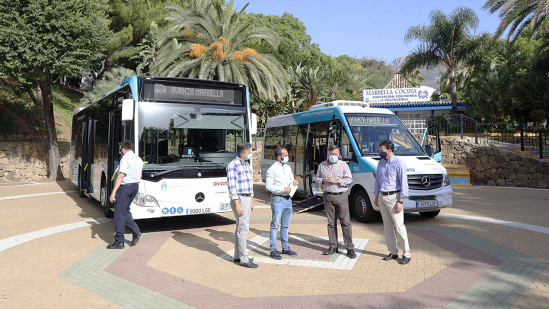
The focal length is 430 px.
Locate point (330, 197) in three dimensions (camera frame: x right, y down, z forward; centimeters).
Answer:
(88, 67, 674)

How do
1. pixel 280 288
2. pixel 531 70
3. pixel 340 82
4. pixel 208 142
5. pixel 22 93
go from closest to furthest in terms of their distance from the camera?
pixel 280 288, pixel 208 142, pixel 531 70, pixel 22 93, pixel 340 82

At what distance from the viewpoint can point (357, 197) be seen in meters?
9.91

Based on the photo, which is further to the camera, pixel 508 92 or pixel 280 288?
pixel 508 92

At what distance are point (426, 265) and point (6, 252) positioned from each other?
6892mm

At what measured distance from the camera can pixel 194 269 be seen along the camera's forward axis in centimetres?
626

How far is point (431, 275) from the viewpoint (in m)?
5.80

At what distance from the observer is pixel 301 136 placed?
1250cm

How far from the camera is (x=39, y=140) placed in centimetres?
2227

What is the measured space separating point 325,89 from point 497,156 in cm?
1779

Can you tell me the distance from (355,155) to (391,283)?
4.82m

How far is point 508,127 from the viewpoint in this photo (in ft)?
64.5

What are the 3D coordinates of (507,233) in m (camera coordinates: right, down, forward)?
(4.49, 1.53, 8.31)

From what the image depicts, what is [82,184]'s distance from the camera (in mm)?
13836

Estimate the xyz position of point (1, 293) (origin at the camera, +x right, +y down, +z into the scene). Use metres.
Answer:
(-3.36, 1.71, 5.32)

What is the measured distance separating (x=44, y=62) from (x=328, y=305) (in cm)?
1605

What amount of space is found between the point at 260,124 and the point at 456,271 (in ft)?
90.6

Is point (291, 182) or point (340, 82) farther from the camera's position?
point (340, 82)

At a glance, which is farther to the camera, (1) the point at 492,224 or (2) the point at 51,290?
(1) the point at 492,224

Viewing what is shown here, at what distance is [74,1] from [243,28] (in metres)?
8.06

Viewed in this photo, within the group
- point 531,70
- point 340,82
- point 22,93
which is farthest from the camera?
point 340,82

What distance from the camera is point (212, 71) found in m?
21.1

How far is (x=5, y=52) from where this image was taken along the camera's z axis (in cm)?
1605
